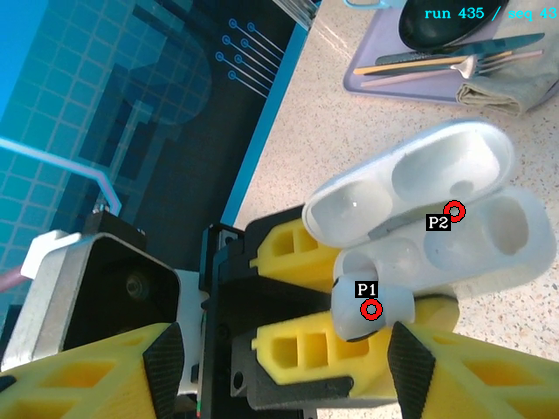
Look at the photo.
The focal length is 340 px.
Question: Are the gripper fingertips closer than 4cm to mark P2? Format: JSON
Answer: {"estimate": false}

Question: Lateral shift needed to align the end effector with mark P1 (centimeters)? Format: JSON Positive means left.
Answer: {"left_cm": -2.4}

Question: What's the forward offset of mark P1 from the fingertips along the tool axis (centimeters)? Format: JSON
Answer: {"estimate_cm": 0.6}

